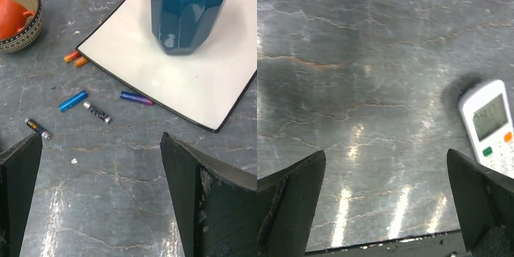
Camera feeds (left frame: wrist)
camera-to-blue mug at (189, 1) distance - 22.3 cm
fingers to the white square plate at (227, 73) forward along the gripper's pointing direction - 14.3 cm
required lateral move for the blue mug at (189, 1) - right
